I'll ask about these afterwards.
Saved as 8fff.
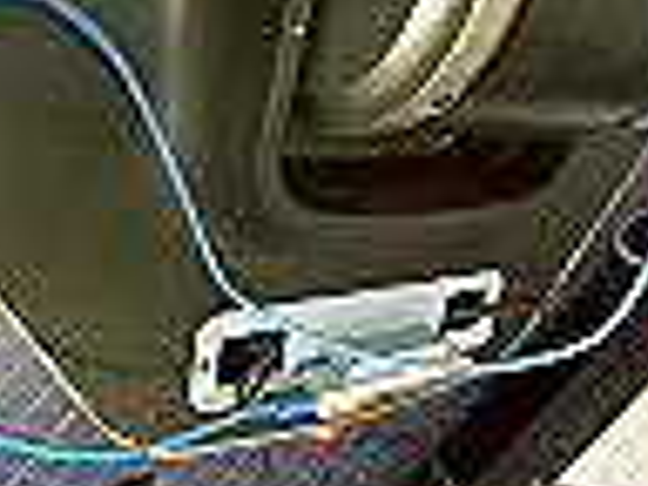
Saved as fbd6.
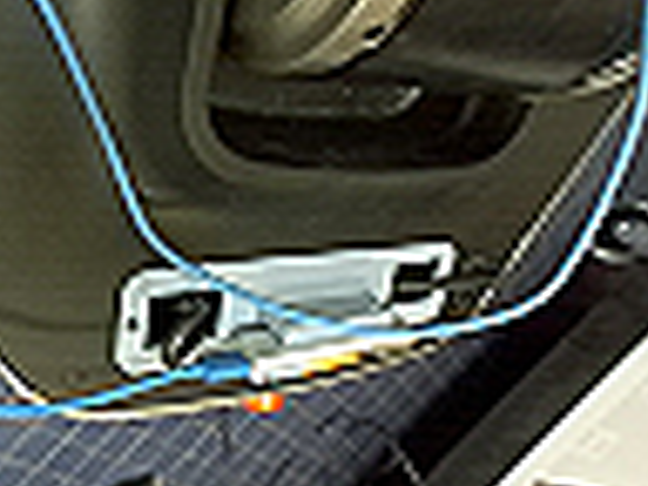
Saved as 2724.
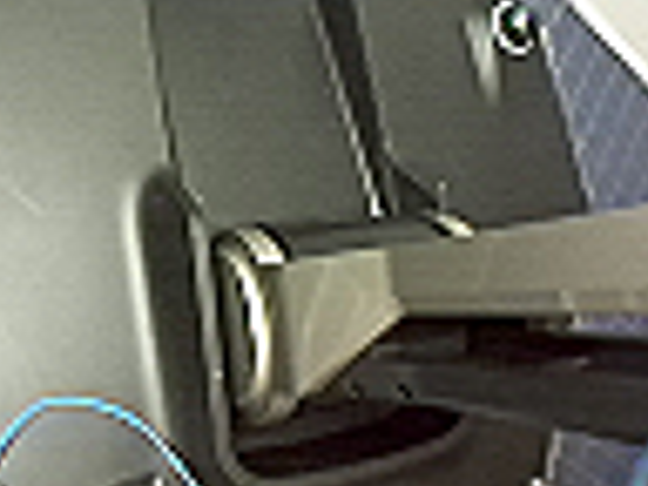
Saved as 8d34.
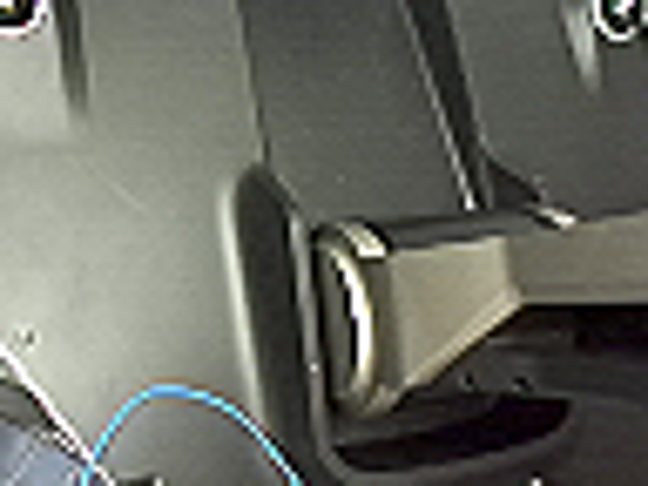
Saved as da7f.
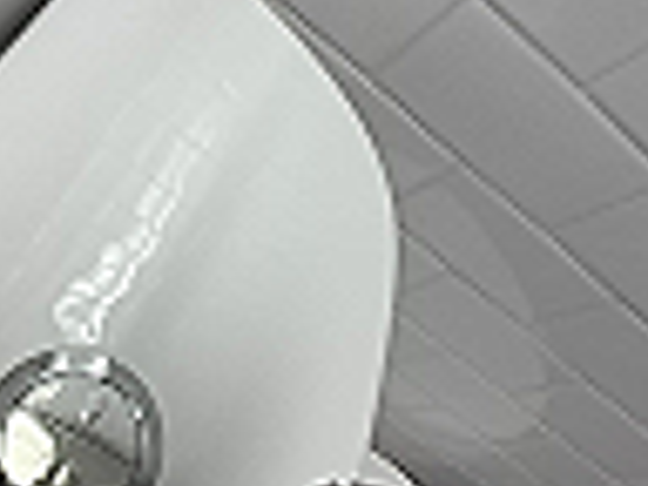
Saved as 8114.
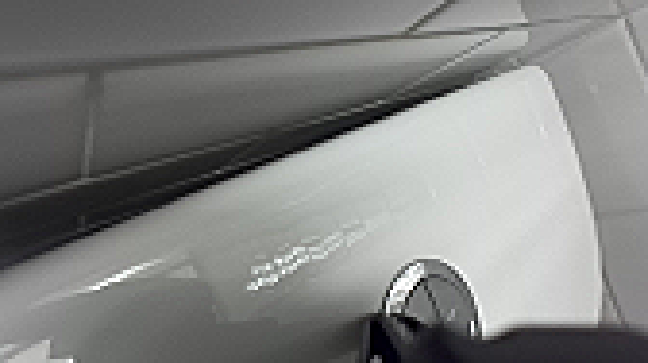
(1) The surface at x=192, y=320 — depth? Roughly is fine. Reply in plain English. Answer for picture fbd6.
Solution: Its depth is about 25cm.
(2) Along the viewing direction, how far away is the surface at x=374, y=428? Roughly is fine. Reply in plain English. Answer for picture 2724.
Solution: Around 50cm.
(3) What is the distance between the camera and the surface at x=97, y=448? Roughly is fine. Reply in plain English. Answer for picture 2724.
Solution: The depth is 36cm.
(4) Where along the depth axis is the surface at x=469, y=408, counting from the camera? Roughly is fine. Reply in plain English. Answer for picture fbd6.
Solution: Close to 131cm.
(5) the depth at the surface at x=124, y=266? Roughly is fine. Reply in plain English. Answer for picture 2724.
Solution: I'd estimate 41cm.
